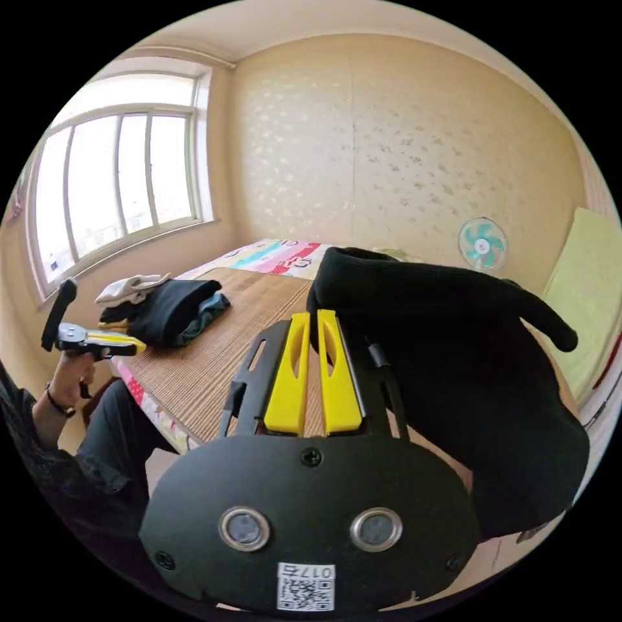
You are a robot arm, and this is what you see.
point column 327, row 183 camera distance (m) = 1.3
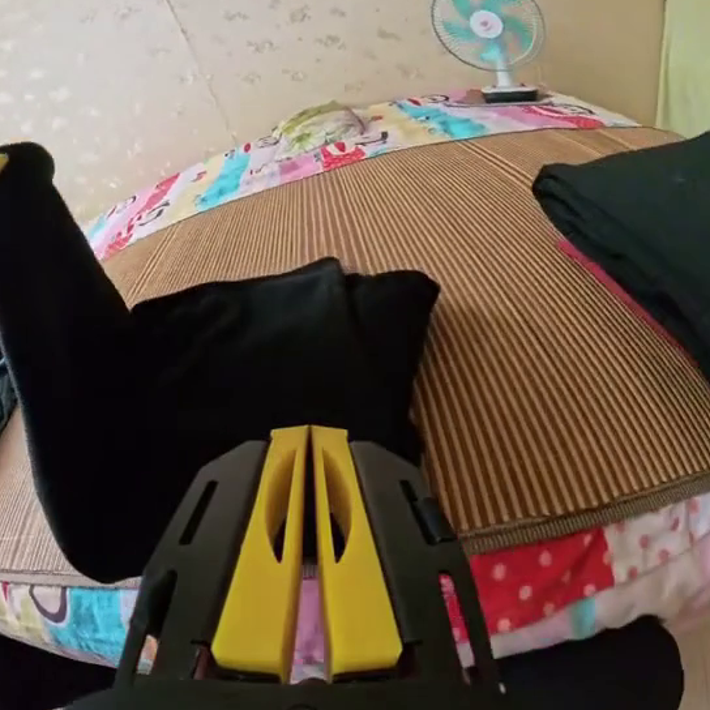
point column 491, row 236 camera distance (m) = 0.4
